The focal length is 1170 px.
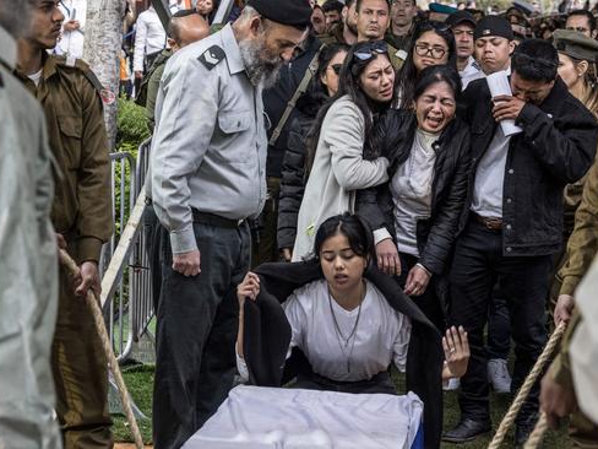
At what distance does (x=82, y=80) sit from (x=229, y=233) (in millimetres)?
923

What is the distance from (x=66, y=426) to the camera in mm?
4884

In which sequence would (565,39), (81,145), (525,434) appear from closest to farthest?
1. (81,145)
2. (525,434)
3. (565,39)

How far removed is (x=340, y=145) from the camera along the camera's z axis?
6077mm

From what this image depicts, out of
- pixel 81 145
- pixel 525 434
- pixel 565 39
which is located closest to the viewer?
pixel 81 145

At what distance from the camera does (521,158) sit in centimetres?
597

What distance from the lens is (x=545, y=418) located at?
2926 millimetres

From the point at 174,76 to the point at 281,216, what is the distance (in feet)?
6.38

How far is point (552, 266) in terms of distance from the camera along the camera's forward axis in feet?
20.5

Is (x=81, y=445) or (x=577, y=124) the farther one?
(x=577, y=124)

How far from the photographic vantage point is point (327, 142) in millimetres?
6179

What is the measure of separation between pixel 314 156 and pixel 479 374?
1.47 metres

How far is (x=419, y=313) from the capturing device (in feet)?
17.3

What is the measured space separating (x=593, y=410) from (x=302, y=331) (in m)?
3.51

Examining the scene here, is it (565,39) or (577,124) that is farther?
(565,39)

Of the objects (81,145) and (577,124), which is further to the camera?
(577,124)

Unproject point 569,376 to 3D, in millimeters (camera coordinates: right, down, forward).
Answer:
(636, 356, 2743)

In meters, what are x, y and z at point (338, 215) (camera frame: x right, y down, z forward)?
(0.20, -0.05, 5.76)

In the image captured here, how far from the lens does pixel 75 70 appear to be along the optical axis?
15.8 ft

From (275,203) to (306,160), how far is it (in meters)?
0.92

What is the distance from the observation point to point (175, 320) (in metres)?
5.09

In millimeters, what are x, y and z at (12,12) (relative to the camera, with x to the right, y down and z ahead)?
(-580, -429, 2368)

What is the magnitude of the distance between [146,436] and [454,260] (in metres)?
1.84
